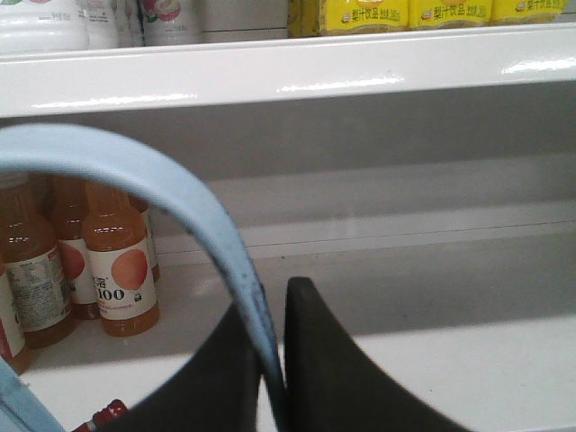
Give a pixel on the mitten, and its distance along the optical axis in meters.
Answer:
can't see any mitten
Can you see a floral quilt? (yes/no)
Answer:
no
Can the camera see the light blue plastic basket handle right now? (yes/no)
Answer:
yes
